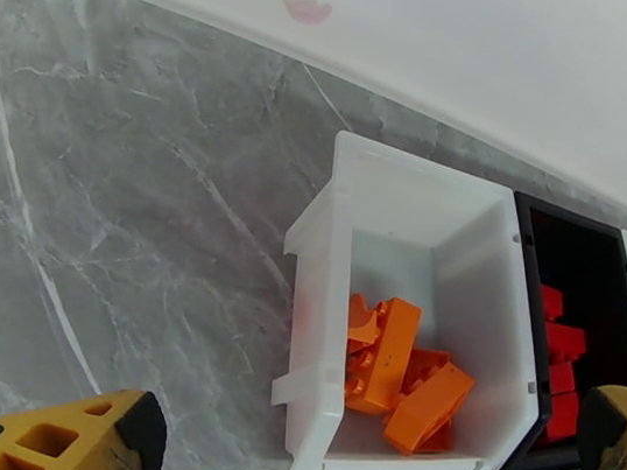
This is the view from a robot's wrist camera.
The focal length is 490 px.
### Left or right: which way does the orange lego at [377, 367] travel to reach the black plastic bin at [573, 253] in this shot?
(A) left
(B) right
B

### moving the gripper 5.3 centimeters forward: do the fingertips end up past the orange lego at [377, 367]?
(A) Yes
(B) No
B

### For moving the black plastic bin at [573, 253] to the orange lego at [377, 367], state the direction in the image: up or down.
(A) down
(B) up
A

